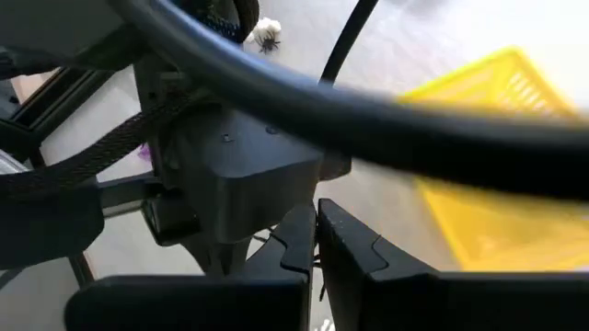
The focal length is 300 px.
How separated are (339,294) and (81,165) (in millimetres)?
112

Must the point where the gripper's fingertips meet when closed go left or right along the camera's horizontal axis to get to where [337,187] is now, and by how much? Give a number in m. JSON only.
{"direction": "right", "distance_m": 0.032}

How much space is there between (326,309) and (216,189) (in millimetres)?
200

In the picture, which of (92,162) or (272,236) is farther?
(92,162)

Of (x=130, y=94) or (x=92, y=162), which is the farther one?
(x=130, y=94)

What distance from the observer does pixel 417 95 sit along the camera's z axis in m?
0.242

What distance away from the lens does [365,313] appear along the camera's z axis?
0.201ft

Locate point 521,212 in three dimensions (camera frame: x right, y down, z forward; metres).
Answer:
(0.183, 0.040, 0.238)

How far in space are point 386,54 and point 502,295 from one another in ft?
1.062

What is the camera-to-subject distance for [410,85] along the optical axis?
302mm

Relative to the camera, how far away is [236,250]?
0.183 m

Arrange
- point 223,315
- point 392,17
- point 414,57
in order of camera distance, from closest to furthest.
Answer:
point 223,315
point 414,57
point 392,17

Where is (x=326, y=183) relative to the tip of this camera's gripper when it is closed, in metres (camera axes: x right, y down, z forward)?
(0.022, 0.001, 0.187)

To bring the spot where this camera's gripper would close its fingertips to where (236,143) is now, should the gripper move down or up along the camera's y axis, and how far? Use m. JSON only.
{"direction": "up", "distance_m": 0.026}

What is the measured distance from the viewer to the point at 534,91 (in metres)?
0.235

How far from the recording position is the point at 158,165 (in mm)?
147

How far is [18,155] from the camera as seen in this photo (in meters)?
0.427

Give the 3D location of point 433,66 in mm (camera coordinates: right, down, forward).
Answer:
(142, -98, 301)

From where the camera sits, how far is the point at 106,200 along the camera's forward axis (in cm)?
14.7

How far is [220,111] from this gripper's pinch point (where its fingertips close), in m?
0.062

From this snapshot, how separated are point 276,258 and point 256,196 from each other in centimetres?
5.0

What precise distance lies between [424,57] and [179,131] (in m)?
0.275

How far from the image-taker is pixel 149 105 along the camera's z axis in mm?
138

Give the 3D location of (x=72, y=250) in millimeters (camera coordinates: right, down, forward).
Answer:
(-92, 36, 124)

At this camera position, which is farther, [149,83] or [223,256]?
[223,256]

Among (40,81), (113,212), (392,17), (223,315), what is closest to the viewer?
(223,315)

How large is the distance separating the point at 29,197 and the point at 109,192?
34 mm
